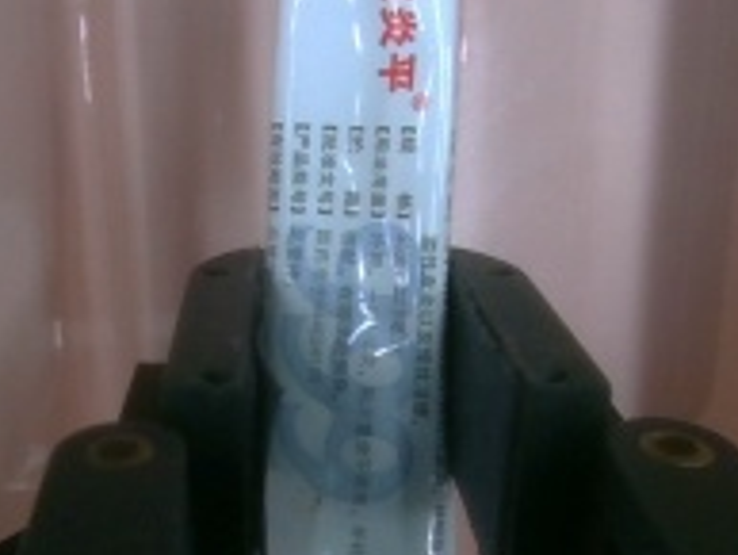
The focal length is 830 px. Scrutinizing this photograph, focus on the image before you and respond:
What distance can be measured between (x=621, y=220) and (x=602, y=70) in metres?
0.037

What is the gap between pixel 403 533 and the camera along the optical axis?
0.276 ft

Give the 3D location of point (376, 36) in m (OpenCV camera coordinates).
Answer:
(0.000, -0.021, 0.074)

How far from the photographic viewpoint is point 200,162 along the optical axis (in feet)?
0.617

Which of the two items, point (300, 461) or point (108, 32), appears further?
point (108, 32)

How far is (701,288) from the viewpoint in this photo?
0.222 metres

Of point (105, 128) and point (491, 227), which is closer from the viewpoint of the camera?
point (105, 128)

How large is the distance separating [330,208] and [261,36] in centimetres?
11.6

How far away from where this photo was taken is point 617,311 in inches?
8.69

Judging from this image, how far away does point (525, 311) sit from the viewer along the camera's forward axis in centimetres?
8.5

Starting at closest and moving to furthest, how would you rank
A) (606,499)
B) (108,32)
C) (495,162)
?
(606,499) < (108,32) < (495,162)

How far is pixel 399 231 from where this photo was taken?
7.8cm

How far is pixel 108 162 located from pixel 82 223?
16mm

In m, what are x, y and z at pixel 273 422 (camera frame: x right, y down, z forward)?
(-0.010, 0.015, 0.084)

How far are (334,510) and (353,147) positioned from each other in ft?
0.120

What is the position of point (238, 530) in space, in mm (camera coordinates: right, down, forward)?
(-11, 22, 71)

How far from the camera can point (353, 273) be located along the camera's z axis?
0.260ft

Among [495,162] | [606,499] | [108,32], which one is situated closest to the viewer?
[606,499]

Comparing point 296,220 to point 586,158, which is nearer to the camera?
point 296,220

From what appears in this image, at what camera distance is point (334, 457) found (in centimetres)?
8.4

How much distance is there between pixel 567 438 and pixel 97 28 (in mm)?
146

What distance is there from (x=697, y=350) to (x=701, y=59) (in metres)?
0.074

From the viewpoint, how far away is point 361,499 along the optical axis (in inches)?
3.31
